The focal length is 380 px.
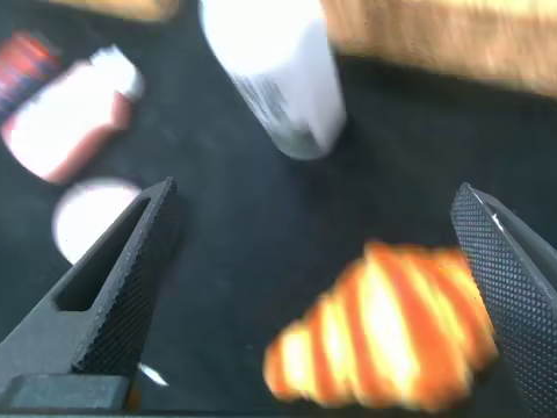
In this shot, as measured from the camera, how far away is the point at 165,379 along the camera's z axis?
25.4 cm

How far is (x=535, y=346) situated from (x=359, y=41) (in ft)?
0.79

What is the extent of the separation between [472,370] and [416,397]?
0.03 m

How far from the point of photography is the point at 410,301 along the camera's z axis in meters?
0.18

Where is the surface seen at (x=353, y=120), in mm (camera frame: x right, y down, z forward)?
(53, -62, 264)

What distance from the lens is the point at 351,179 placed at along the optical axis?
0.830 feet

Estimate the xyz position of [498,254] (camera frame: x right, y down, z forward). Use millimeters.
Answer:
(57, 12, 96)

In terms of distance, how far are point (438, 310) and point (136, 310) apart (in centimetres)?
14.5

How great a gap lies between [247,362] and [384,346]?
99mm

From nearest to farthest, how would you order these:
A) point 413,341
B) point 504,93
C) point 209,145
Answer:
point 413,341, point 504,93, point 209,145

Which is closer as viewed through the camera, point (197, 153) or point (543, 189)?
point (543, 189)

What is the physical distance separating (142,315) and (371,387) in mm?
137

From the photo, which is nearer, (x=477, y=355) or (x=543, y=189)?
(x=477, y=355)

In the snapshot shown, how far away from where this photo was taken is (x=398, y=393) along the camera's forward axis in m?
0.19

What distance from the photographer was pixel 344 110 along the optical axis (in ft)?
0.87

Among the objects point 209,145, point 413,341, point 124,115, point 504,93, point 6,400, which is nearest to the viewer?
point 6,400

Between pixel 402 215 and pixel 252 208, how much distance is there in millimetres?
102

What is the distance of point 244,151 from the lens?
0.28 meters

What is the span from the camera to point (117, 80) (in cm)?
30.5

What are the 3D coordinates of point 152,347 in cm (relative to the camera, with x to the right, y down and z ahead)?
(-8.7, 9.6, 26.2)

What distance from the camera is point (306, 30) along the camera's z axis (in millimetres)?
172

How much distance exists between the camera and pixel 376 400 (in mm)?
193

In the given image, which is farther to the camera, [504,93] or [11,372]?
[504,93]
